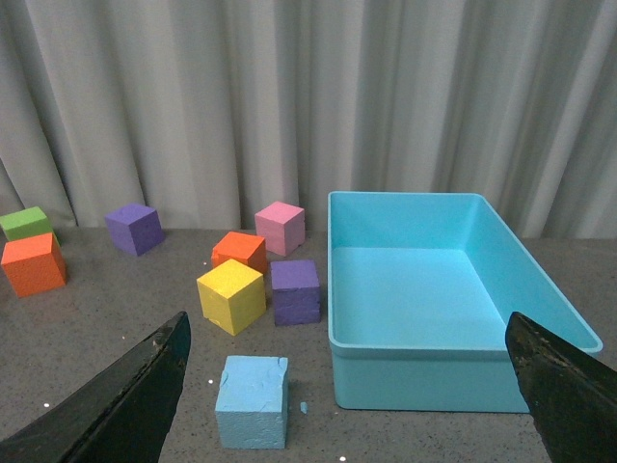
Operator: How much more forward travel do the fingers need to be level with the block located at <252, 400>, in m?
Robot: approximately 0.144 m
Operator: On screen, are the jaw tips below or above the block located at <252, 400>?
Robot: above
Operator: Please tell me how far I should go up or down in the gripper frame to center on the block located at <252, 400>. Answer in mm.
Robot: down 225 mm
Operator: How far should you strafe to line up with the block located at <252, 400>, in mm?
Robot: left 59 mm
